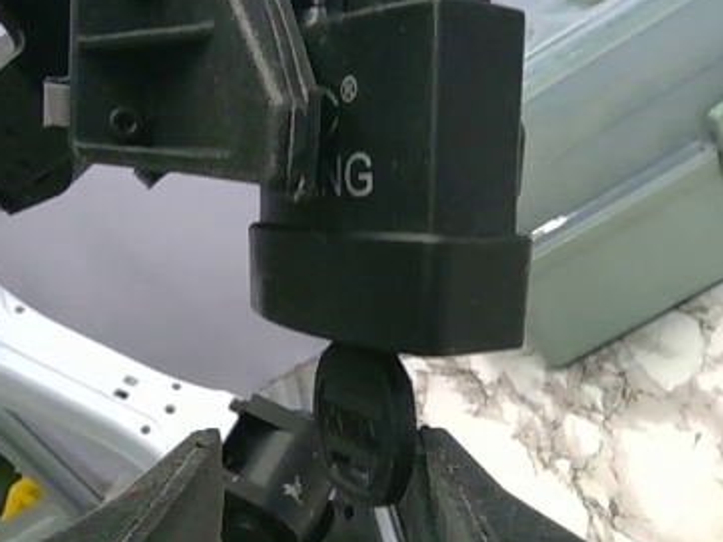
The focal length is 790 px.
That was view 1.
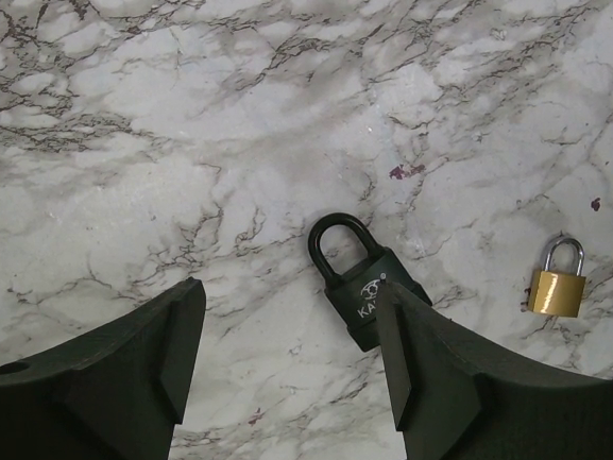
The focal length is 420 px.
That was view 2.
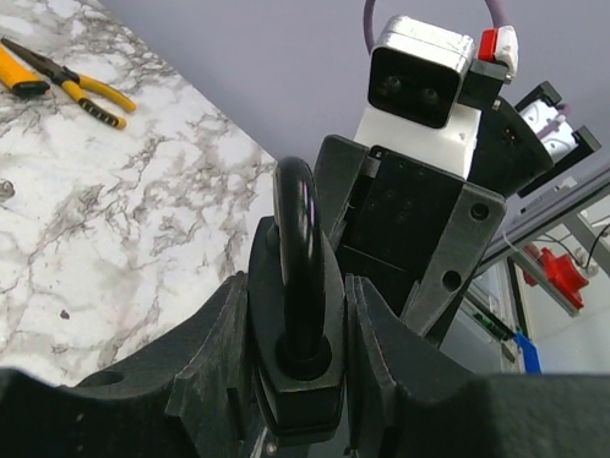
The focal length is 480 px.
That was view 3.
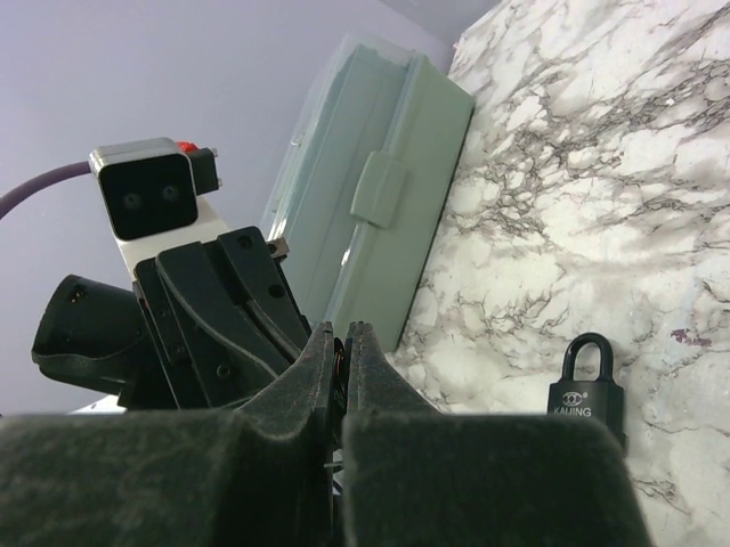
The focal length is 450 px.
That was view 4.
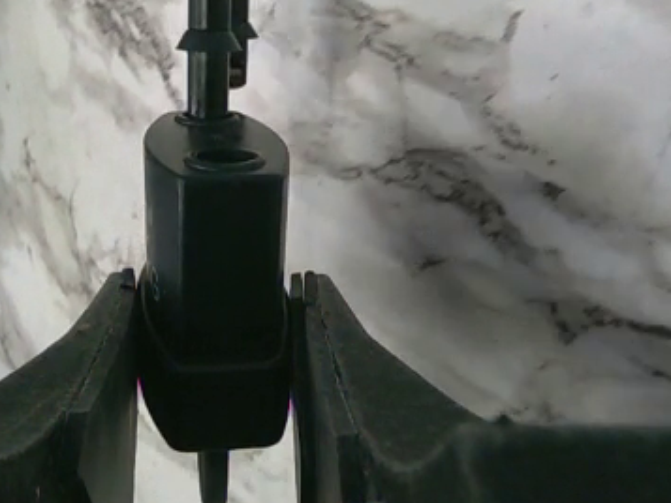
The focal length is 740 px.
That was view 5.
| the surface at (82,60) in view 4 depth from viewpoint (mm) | 646 |
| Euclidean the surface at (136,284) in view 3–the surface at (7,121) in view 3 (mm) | 224 |
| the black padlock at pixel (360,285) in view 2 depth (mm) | 264 |
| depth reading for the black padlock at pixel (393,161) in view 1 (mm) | 110 |
